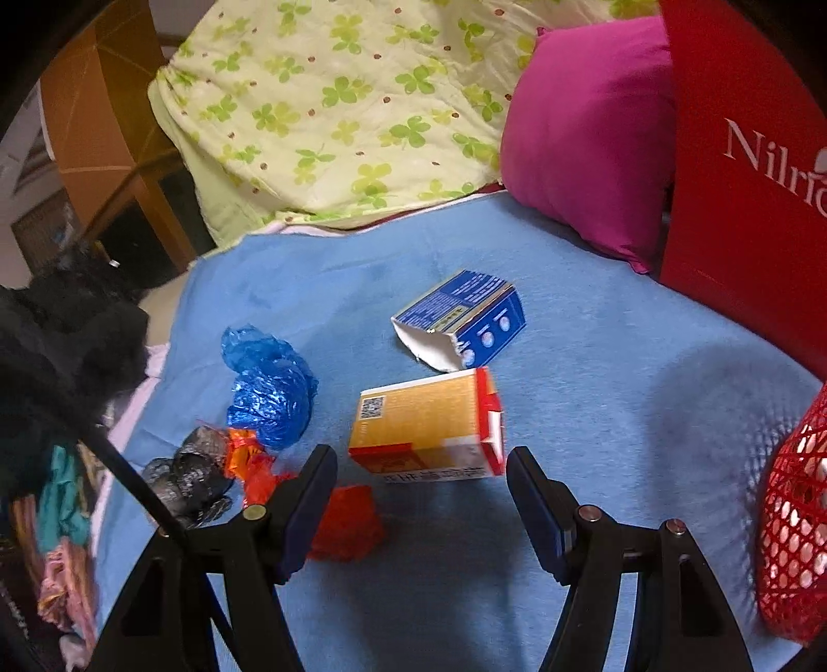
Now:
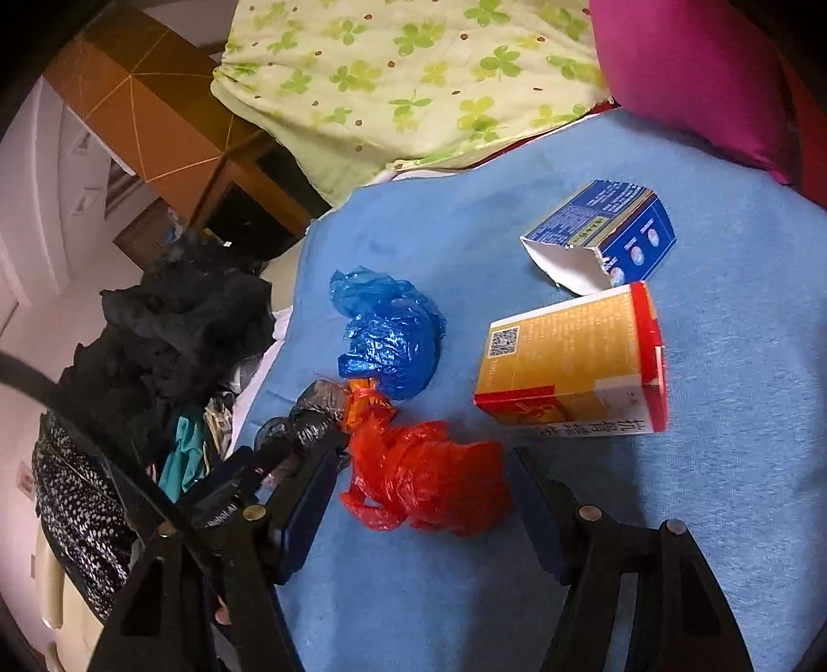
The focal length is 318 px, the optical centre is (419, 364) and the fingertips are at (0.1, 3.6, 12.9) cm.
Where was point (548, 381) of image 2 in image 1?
[407, 439]
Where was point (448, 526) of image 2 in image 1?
[332, 554]
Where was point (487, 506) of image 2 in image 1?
[364, 538]
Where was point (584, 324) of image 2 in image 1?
[436, 398]
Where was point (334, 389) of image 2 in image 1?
[216, 436]
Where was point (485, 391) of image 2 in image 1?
[357, 446]
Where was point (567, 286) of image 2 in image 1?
[426, 360]
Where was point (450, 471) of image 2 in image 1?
[334, 508]
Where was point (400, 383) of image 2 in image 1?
[279, 435]
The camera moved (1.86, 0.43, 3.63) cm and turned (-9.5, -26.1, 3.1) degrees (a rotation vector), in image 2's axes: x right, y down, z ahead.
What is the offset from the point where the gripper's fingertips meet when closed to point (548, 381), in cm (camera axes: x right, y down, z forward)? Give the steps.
Same point in image 1: (407, 439)
Lens distortion: too large to triangulate
Depth ≈ 11.5 cm
Right of the camera ≈ 5.0 cm
Down from the camera ≈ 0.7 cm
From the fingertips = (right, down, depth) − fingertips = (5.0, 0.7, 11.5) − (0.1, 3.6, 12.9) = (4.9, -2.9, -1.4) cm
Between the fingers? no
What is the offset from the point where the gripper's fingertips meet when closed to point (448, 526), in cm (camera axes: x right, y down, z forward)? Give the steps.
Same point in image 1: (332, 554)
Lens distortion: too large to triangulate
Depth ≈ 12.9 cm
Right of the camera ≈ 1.3 cm
Down from the camera ≈ 7.3 cm
From the fingertips = (right, down, depth) − fingertips = (1.3, 7.3, 12.9) − (0.1, 3.6, 12.9) = (1.2, 3.7, 0.0) cm
Between the fingers? no
